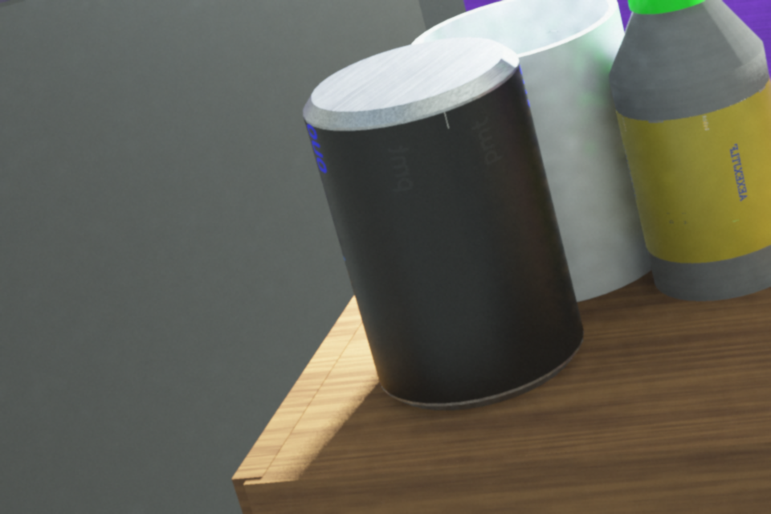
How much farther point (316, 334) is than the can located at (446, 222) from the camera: 1.62 metres.
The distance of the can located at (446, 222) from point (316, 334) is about 1.63 metres.
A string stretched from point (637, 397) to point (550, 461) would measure 0.04 metres.
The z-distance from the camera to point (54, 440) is 2.25 metres.
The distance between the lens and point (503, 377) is 0.66 metres.
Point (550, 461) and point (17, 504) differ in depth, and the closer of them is point (550, 461).
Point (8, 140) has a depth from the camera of 2.12 metres.
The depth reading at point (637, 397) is 0.64 metres.
